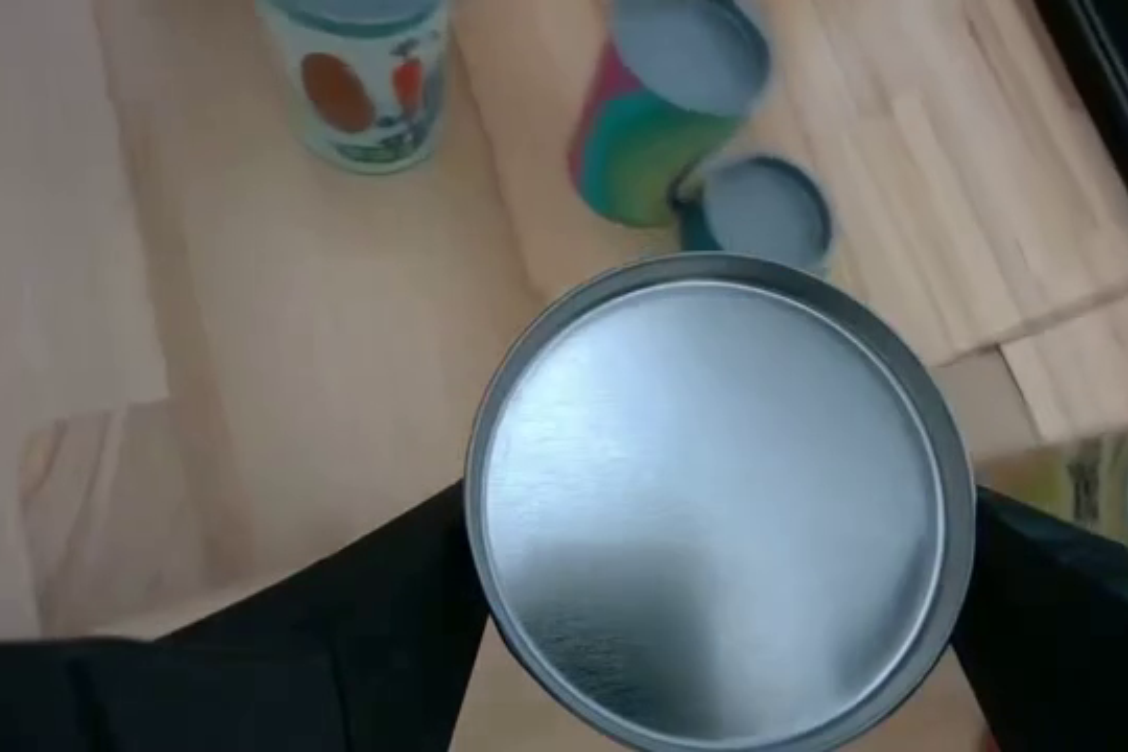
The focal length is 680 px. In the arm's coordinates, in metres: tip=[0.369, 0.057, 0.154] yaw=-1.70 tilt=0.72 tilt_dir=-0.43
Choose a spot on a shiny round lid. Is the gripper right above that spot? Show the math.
Shiny round lid: at (719, 502)
Spot straight below the gripper: (716, 496)
Gap right in the picture ≈ -0.007 m
Gap up in the picture ≈ -0.004 m
Picture right, in the arm's axes = (cos(yaw), sin(yaw)) = (cos(-1.70), sin(-1.70)) = (-0.129, -0.992)
Picture up, in the arm's axes = (-sin(yaw), cos(yaw)) = (0.992, -0.129)
Move = gap right · picture right + gap up · picture up = -0.007 · (-0.129, -0.992) + (-0.004) · (0.992, -0.129) = (-0.003, 0.007) m
Target = tip + move = (0.369, 0.057) + (-0.003, 0.007) = (0.366, 0.064) m
Distance to move = √((-0.003)² + 0.007²) = 0.008 m
Lined up (within 0.02 m)? 0.008 < 0.02, so yes
